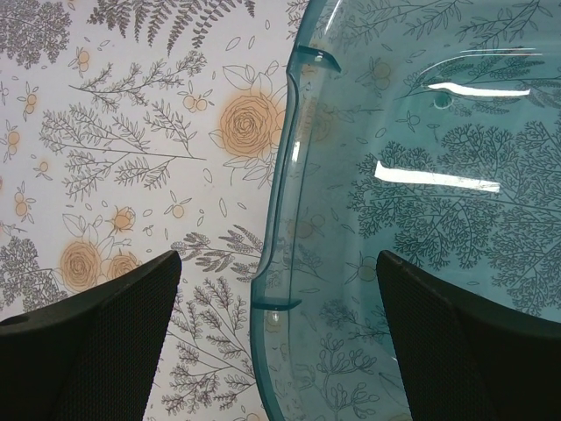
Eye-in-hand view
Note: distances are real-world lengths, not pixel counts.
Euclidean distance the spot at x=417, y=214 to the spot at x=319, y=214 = 6 centimetres
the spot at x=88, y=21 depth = 27 centimetres
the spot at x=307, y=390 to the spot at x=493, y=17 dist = 24 centimetres
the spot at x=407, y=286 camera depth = 11 centimetres
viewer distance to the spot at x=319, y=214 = 21 centimetres
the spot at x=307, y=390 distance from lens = 21 centimetres
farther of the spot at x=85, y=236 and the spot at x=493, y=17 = the spot at x=85, y=236
